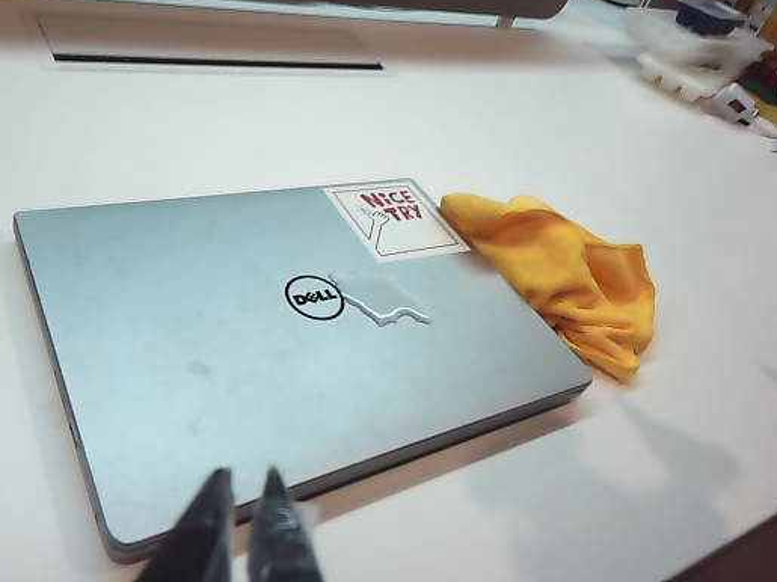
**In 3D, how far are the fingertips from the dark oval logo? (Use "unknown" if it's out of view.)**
The gap is 14 in.

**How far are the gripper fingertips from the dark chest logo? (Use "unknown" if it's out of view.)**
unknown

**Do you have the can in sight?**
no

